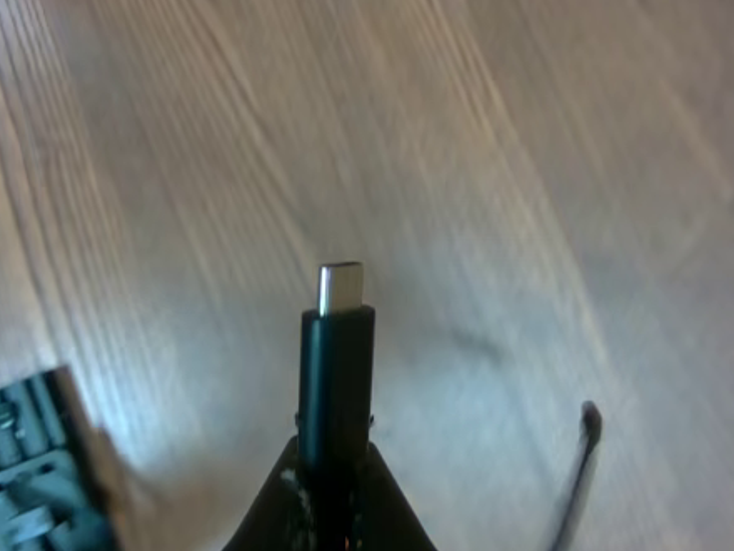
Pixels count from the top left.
1. Depth reading at the spot at pixel (527,416) (centimeters)? A rough figure will do. Digits only.
38
2. How much more depth does the spot at pixel (456,279) have than the spot at pixel (359,515) (centimeters)? A rough figure will do. Digits only.
31
3. Please tell me the depth of the spot at pixel (469,172) as seen from the camera. Report lengths in centimeters. A rough figure will do. Digits only.
39
4. Measure the spot at pixel (469,172) to the spot at pixel (708,466), straight line. Report lengths in centimeters. A rough figure will do. Digits only.
26
5. What depth would a depth sensor at the camera report for the spot at pixel (62,70) (centimeters)? A rough figure will do. Digits only.
39
6. From where this photo was taken, how far away is the spot at pixel (699,535) (centimeters)? A rough figure will do. Digits only.
38
